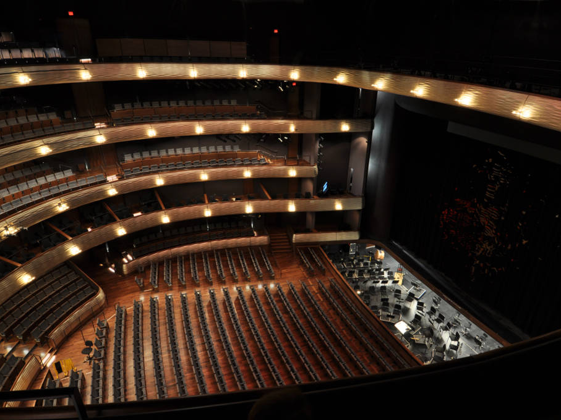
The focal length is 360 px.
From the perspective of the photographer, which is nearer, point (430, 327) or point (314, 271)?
point (430, 327)

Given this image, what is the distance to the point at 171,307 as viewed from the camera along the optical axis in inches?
470

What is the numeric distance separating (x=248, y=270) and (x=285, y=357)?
5.04 metres

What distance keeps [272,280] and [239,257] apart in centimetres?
199

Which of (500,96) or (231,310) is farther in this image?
(231,310)

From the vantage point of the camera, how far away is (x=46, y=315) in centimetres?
1050

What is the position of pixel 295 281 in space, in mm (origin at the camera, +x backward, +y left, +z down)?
(-14262, -612, 2861)

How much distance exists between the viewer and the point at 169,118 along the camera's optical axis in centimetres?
1429

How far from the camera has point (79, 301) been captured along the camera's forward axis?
11.3m

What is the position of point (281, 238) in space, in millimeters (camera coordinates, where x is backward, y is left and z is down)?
(-16913, -51, 1338)

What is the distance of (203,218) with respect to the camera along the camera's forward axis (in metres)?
17.1

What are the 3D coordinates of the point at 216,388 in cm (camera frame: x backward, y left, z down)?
(-943, 172, 477)

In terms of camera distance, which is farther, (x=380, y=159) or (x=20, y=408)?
(x=380, y=159)

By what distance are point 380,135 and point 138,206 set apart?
1036 centimetres

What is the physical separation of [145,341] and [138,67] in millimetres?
9358

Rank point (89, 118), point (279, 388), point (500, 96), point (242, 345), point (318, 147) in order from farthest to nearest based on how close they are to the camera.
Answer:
1. point (318, 147)
2. point (89, 118)
3. point (242, 345)
4. point (500, 96)
5. point (279, 388)

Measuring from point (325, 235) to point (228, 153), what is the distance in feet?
18.9

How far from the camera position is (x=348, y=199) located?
1564 centimetres

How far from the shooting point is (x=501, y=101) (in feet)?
25.6

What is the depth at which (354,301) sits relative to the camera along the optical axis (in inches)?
510

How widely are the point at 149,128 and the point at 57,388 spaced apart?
44.9ft

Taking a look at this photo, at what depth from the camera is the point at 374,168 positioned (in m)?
15.3

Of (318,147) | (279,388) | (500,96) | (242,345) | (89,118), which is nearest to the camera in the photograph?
(279,388)
